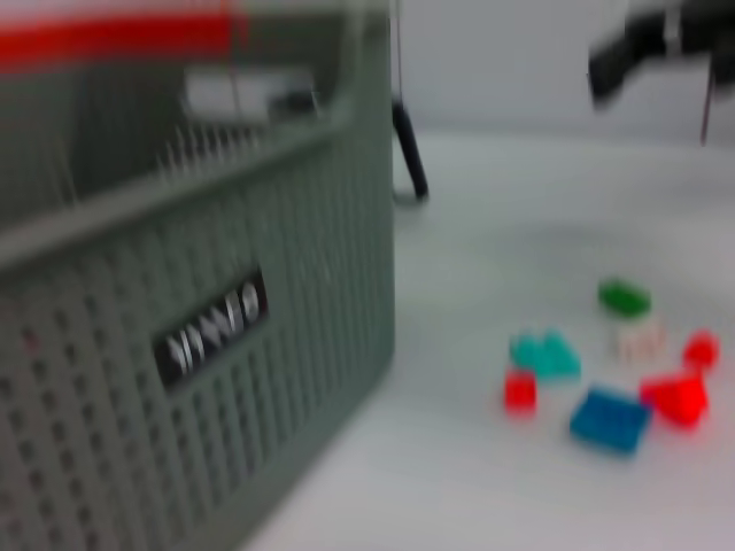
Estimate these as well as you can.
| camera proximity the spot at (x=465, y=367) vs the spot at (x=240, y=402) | the spot at (x=240, y=402) |
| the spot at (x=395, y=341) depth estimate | 45 cm |
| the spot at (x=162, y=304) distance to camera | 23 cm |
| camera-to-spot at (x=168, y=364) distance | 24 cm |
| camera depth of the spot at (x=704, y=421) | 35 cm |
